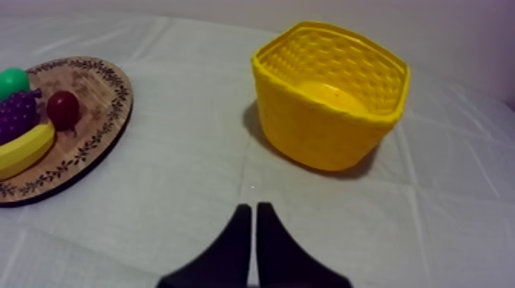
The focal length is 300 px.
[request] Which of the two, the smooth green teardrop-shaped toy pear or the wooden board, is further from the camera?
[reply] the wooden board
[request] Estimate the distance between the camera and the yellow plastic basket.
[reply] 48.2 centimeters
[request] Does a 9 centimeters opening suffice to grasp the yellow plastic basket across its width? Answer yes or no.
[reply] no
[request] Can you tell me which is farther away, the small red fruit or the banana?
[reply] the small red fruit
